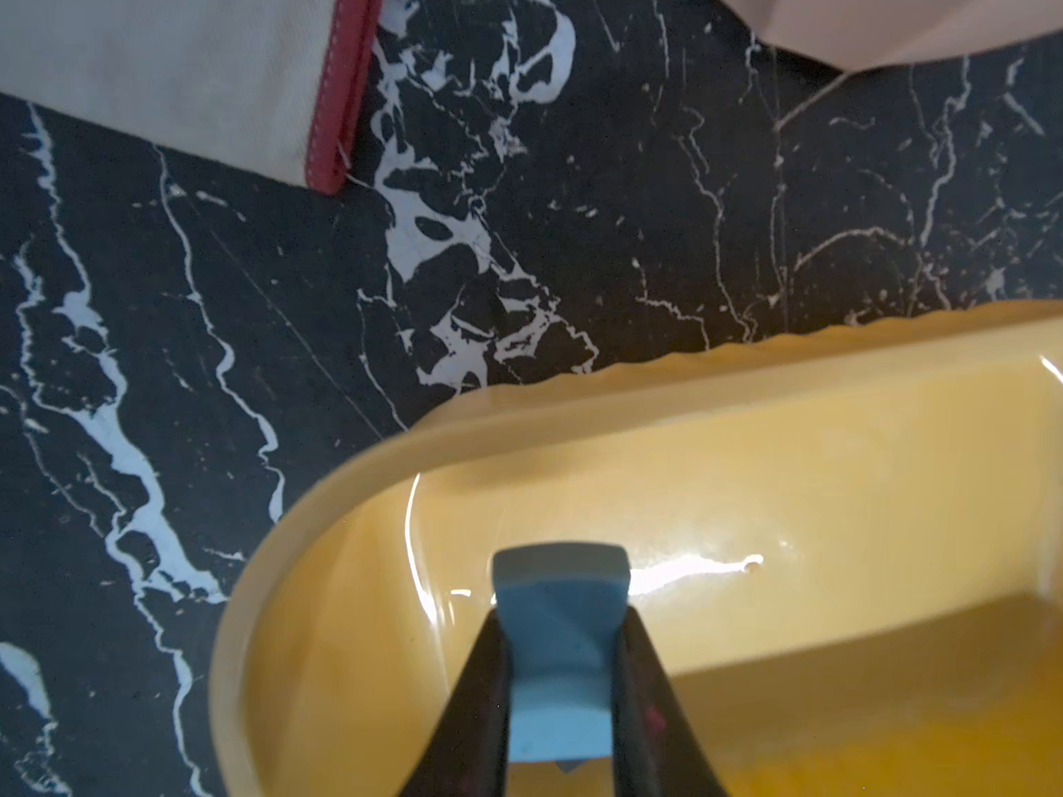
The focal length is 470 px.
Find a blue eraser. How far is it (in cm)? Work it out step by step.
Location: (561, 586)
Opposite edges: (559, 542), (569, 759)
Apparent size = √((569 - 559)² + (759 - 542)²) = 217 px
Real size ≈ 4.2 cm
Depth = focal length · real size / apparent size = 470 · 4.2 / 217 = 9.1 cm
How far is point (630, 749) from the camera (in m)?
0.070
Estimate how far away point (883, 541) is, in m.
0.152
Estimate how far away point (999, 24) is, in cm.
7.8
